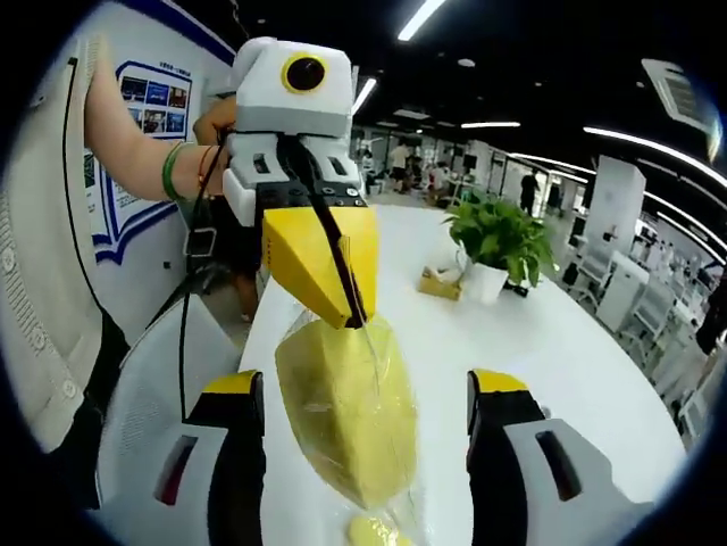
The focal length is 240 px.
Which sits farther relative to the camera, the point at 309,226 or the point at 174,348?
the point at 174,348

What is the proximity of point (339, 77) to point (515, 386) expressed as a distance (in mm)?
194

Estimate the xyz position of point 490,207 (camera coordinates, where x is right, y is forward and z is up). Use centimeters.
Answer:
(36.2, 61.3, 17.9)

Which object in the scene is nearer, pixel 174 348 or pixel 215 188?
pixel 215 188

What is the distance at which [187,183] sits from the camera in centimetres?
18.4

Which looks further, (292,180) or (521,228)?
(521,228)

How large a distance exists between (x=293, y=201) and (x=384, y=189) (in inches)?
233.67

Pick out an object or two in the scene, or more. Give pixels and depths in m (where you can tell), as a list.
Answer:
- large yellow block [348, 415]: 0.071 m
- grey chair [148, 394]
- white table [545, 342]: 0.524 m
- potted plant [500, 243]: 0.579 m
- small box [437, 286]: 0.692 m

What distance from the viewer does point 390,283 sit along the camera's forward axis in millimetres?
754

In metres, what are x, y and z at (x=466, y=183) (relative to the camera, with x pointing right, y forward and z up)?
(2.505, 5.313, 2.117)

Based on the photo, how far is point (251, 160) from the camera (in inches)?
4.09

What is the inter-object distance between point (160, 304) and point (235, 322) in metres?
0.748

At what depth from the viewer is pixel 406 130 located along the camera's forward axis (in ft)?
17.839

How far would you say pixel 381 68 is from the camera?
9.514 ft

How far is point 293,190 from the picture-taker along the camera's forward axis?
97mm

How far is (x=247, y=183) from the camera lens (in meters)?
0.093

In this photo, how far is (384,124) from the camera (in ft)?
17.789

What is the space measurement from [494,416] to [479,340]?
549 mm
